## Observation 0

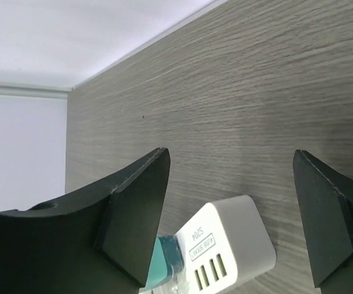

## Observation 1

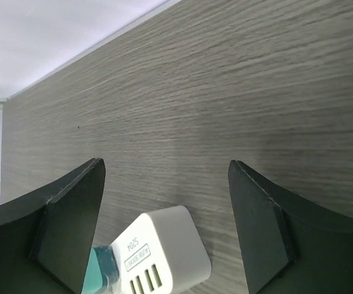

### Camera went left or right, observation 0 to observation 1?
Right.

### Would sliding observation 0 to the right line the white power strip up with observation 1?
No.

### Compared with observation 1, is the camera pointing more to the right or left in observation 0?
Left.

